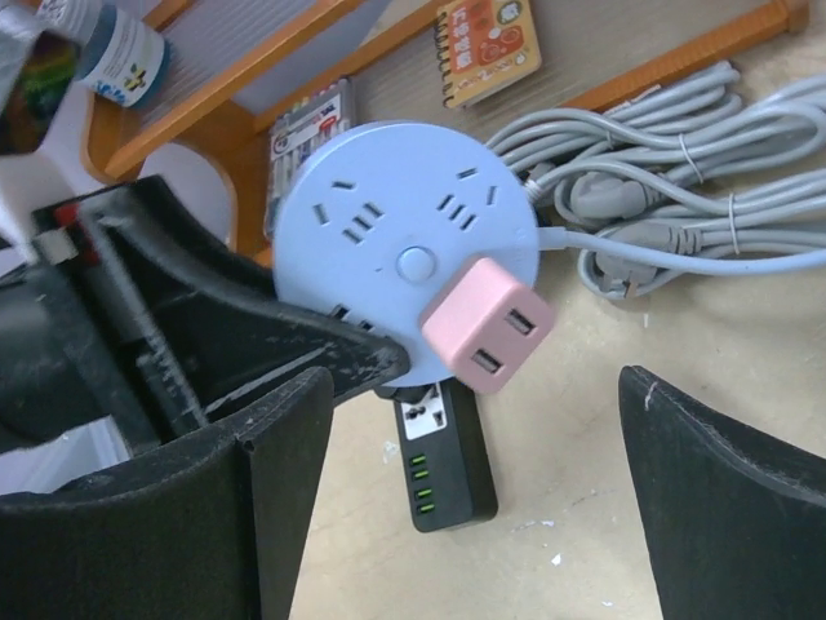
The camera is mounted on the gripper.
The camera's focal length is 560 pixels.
[request] Would the pink plug @ x=488, y=319 need a longer hook than the black power strip @ x=442, y=442 to pull it in to the camera? Format: JSON
[reply] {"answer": "no"}
[request] If a radar at the camera scanned the scene, which of the pink plug @ x=488, y=319 or the black power strip @ x=442, y=442 would give the shorter echo delay? Format: JSON
[reply] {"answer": "the pink plug"}
